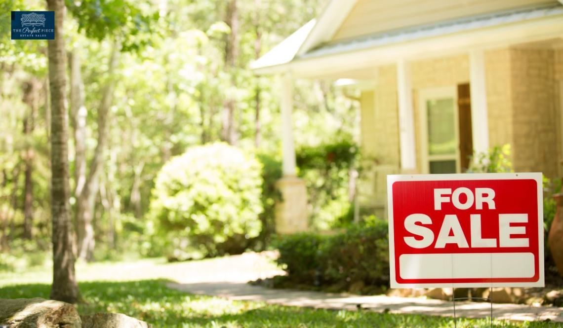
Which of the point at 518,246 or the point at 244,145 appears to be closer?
the point at 518,246

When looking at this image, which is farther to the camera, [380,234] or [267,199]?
[267,199]

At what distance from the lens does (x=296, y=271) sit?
10484 millimetres

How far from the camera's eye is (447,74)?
1435cm

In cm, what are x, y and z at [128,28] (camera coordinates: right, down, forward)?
(-218, -193, 1016)

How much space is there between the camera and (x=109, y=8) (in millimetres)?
9453

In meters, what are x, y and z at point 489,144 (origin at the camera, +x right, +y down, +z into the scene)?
(3.72, -0.35, 12.78)

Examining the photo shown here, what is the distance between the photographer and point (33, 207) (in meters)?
29.7

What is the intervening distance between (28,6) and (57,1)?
228 cm

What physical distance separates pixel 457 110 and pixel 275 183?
4.64 m

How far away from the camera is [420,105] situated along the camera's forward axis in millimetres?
15008

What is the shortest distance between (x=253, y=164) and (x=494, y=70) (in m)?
6.18

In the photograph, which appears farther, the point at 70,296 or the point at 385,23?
the point at 385,23

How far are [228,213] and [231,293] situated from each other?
6578 millimetres

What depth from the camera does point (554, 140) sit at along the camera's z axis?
511 inches

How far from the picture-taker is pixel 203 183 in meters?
16.5

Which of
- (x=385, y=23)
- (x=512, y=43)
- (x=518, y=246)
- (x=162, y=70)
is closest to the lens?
(x=518, y=246)

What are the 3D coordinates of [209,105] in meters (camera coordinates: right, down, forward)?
(-3.14, -2.55, 31.22)

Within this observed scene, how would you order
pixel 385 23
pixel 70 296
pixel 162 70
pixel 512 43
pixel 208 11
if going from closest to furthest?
pixel 70 296 < pixel 512 43 < pixel 385 23 < pixel 162 70 < pixel 208 11

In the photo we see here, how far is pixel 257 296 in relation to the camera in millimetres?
9391

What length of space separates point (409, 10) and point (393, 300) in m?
6.53

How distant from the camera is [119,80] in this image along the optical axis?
21.2 m

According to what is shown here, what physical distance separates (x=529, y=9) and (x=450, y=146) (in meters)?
4.12
